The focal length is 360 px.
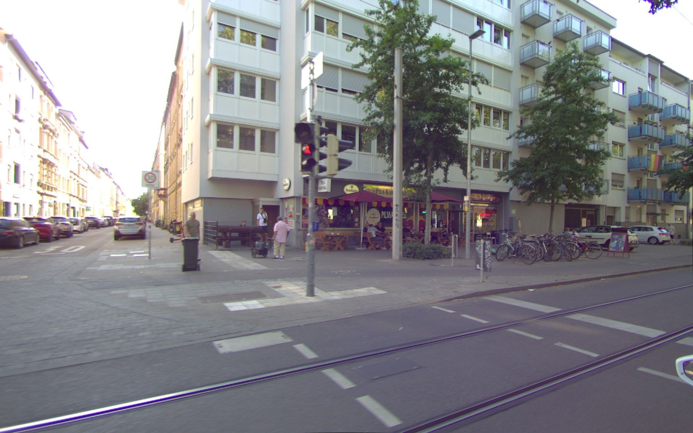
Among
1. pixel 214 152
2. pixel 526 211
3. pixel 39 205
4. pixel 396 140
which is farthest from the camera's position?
pixel 39 205

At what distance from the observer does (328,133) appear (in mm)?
7132

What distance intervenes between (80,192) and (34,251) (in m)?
61.0

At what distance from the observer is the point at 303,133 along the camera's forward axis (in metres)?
6.77

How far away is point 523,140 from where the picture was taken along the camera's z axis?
69.5ft

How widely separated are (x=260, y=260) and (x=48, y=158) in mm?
41930

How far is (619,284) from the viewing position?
29.8ft

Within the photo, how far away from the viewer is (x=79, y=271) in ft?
30.8

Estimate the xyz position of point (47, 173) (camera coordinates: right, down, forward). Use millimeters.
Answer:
(-34081, -5005, 40132)

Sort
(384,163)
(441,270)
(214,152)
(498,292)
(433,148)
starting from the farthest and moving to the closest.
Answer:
(384,163), (214,152), (433,148), (441,270), (498,292)

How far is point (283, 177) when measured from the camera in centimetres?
1802

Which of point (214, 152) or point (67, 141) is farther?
point (67, 141)

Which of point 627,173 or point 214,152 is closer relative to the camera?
point 214,152

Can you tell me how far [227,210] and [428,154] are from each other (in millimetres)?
11157

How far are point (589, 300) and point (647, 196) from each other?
3413 centimetres

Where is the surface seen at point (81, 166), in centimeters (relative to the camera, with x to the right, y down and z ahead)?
(-4769, -901, 6333)

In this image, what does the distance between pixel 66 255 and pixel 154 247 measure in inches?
137

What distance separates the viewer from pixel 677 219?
3961cm

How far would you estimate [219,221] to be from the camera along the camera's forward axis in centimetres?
1930

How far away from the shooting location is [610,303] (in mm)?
6852

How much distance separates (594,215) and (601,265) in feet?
74.1

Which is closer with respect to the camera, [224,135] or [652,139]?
[224,135]

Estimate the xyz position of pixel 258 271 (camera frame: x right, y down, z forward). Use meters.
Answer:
(-2.45, 1.36, 9.62)
